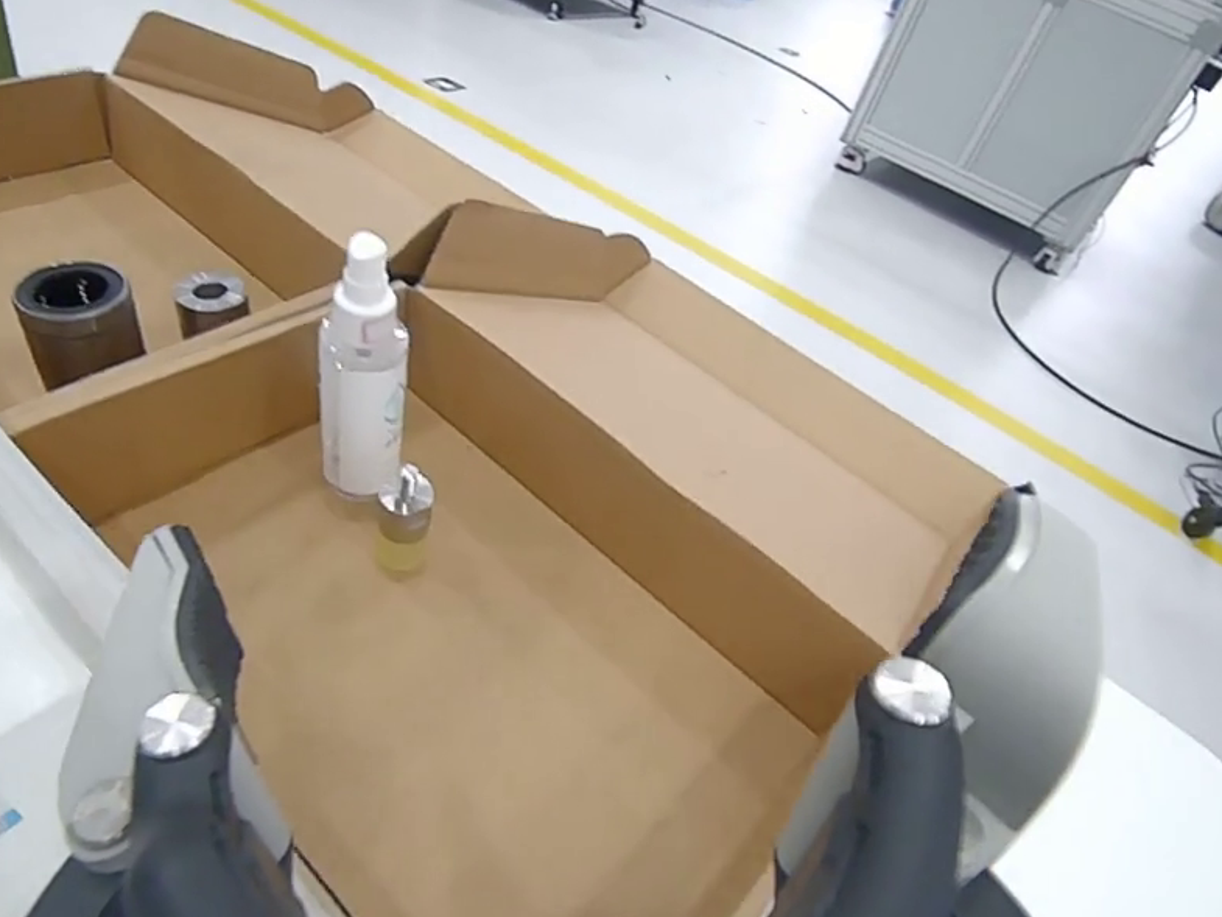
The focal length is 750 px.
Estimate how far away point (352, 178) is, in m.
0.597
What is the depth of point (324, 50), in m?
2.531
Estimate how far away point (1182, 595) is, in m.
1.511
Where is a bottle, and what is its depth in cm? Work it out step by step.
Location: (358, 386)
Opposite edges: (318, 365), (407, 365)
Size in the image = 407 - 318 = 89 px
Physical size ≈ 4.0 cm
Depth = focal length · physical size / size in the image = 750 · 4.0 / 89 = 33.7 cm
